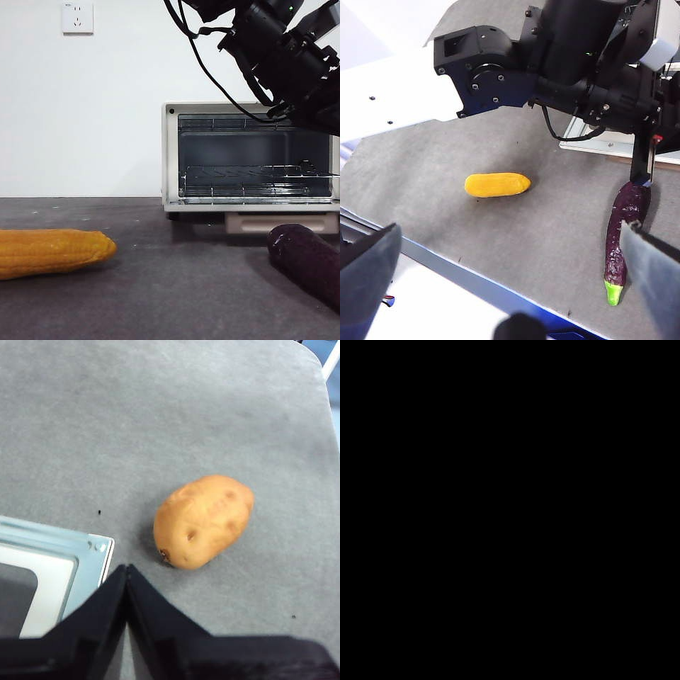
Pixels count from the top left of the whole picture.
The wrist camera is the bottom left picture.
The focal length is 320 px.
Sideways move to line up with the potato @ x=203, y=522, please. Report lengths in inches.
2.3 inches to the right
how far do I still have to push forward to be even with the potato @ x=203, y=522
Report lengths in inches.
4.6 inches
